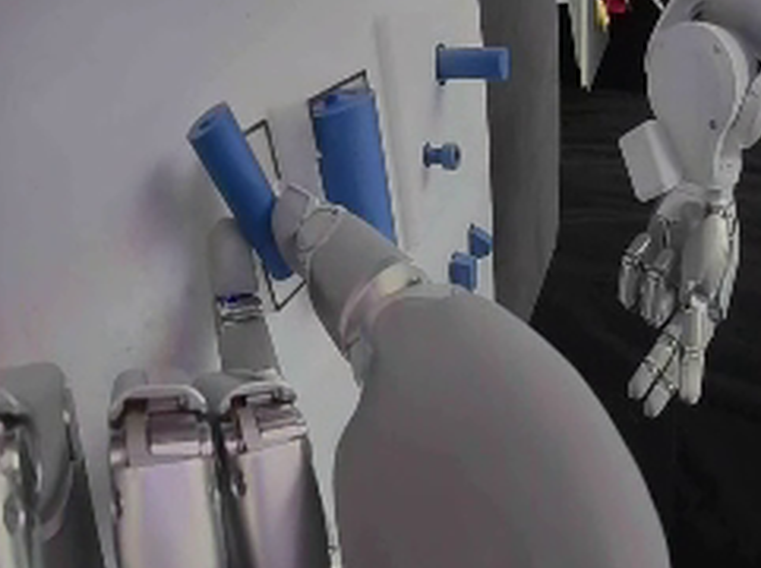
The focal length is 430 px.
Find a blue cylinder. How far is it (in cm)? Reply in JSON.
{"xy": [345, 124], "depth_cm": 15.1}
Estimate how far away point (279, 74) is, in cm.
15.3
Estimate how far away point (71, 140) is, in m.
0.099
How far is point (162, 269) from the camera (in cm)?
13.0
